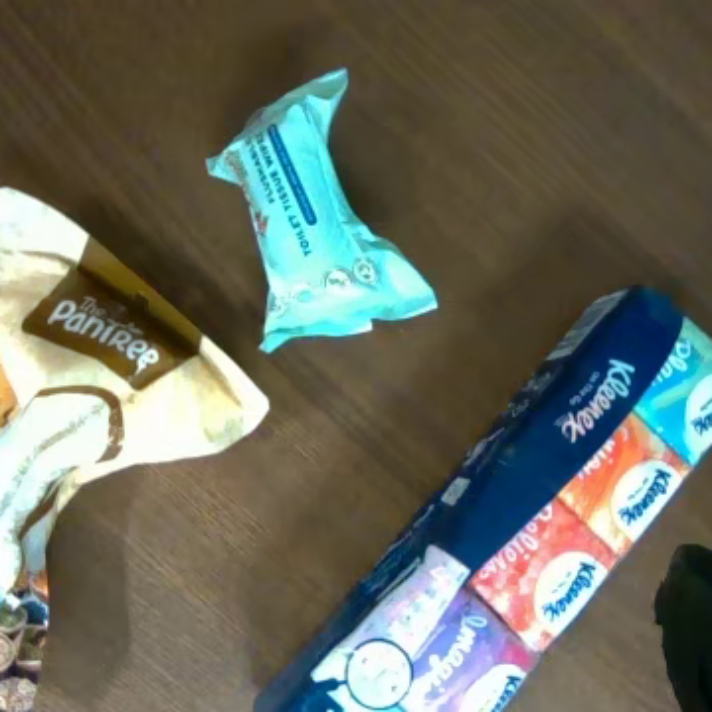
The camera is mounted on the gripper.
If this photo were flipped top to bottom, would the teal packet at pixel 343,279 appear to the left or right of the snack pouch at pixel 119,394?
right
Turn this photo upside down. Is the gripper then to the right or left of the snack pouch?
left
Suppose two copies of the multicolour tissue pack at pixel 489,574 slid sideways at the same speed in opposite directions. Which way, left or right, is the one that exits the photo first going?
right
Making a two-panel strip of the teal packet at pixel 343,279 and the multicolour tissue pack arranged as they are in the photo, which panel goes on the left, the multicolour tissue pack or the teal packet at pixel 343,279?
the teal packet
